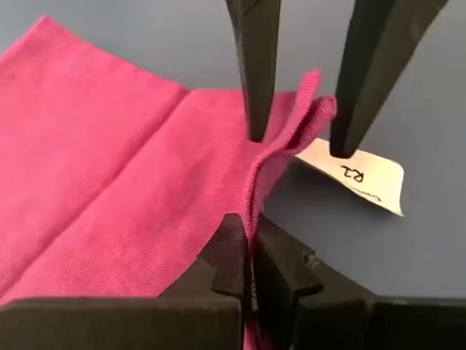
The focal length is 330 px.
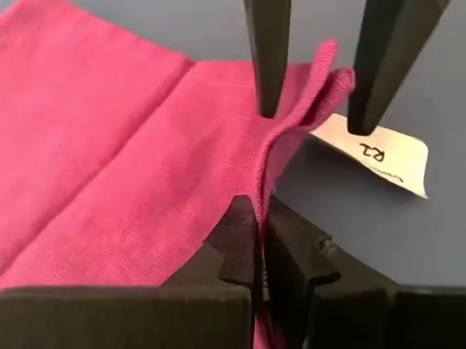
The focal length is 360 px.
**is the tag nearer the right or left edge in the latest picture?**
right

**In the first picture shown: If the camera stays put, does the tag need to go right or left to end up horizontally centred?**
left

